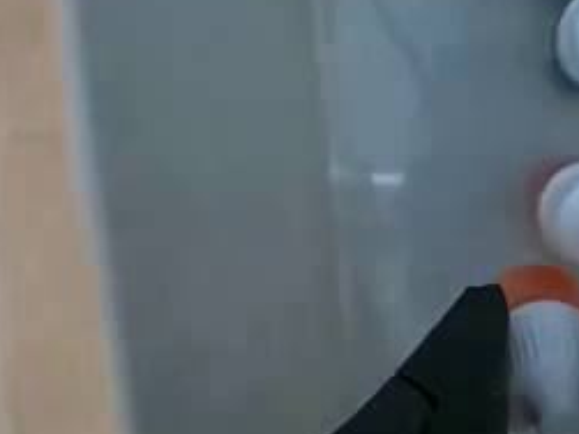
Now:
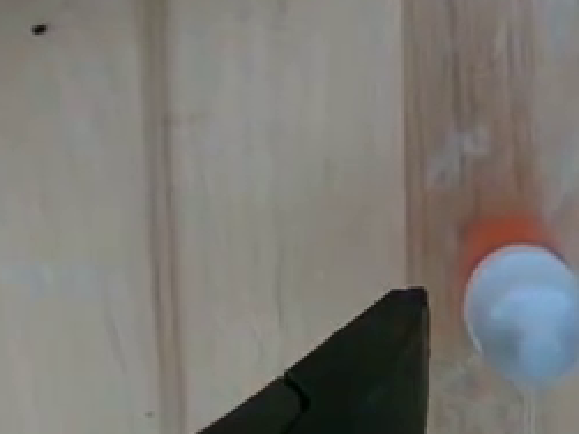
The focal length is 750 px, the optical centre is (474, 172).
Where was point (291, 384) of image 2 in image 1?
on the gripper
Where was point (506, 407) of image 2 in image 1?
out of view
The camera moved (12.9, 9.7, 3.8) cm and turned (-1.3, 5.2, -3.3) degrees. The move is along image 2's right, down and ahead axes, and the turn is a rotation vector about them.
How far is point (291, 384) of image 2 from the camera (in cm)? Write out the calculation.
In image 1: it moves with the camera, so can't triangulate
Estimated depth ≈ 7.3 cm
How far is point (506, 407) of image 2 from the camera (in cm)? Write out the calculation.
In image 1: out of view, so can't triangulate
Estimated depth ≈ 14.8 cm
